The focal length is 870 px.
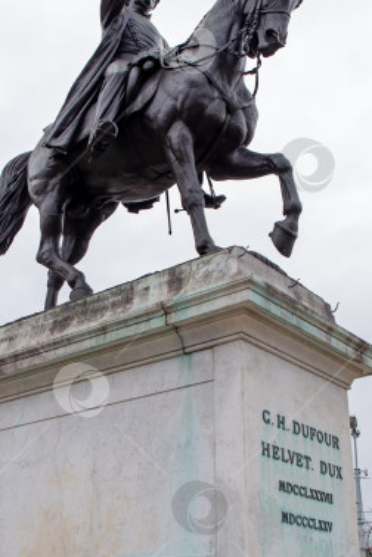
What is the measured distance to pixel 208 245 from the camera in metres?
6.27

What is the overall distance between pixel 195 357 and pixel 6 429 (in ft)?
6.50

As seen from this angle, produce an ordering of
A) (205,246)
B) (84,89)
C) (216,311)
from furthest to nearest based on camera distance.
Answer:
(84,89)
(205,246)
(216,311)

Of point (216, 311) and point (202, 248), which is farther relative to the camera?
point (202, 248)

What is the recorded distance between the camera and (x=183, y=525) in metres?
5.13

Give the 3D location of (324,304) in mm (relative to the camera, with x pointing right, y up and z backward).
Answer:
(1027, -193, -6519)

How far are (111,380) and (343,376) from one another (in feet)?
5.62

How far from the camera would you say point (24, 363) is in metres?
6.55

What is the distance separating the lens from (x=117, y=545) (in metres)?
5.47

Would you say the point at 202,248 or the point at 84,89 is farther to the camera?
the point at 84,89

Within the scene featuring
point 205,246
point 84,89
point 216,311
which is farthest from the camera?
point 84,89

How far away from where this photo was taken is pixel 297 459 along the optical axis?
18.1ft

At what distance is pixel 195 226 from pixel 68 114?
6.49 ft

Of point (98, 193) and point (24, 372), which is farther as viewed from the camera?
point (98, 193)

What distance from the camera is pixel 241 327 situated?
5289 millimetres

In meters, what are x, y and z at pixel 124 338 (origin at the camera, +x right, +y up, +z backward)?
(-0.41, -0.40, -5.85)

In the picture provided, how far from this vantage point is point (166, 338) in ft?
18.6

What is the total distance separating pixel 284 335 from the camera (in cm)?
564

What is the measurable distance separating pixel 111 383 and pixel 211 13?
10.4 feet

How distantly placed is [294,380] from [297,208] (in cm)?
164

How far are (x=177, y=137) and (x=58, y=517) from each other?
296 centimetres

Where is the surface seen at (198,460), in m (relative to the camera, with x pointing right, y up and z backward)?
(0.08, -1.10, -5.22)

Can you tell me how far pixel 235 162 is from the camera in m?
7.18
